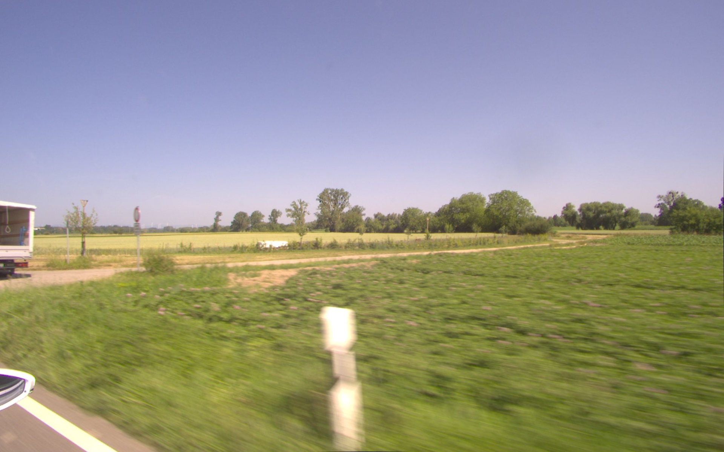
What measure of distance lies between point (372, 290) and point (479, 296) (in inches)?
100

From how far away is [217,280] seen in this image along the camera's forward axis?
13.6 meters

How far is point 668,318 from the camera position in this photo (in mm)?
6844

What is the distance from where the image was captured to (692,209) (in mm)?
65635

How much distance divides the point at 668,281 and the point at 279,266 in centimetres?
1704

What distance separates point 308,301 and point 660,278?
488 inches

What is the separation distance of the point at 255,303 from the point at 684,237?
69207 mm

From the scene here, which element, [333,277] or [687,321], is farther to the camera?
[333,277]

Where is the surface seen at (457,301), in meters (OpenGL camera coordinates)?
(2.06, -1.43, -8.01)

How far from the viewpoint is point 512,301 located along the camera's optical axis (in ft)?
26.3

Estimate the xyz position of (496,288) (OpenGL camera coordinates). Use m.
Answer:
(3.73, -1.50, -10.34)

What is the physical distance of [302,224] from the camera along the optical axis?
139 ft

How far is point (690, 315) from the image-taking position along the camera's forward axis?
7273mm

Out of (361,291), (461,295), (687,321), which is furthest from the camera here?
(361,291)

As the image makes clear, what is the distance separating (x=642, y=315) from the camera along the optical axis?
709 cm

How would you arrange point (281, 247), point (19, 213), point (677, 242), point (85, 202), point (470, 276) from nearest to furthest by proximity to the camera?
1. point (470, 276)
2. point (19, 213)
3. point (85, 202)
4. point (281, 247)
5. point (677, 242)

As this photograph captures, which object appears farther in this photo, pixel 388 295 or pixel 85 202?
pixel 85 202

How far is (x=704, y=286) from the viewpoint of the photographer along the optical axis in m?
11.8

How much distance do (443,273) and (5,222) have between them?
19204mm

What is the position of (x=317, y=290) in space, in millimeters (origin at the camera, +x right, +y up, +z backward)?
(-1217, -1489, -9975)

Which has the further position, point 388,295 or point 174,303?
point 388,295

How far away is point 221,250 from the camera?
3756 cm

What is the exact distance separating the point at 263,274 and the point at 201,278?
3.90 metres
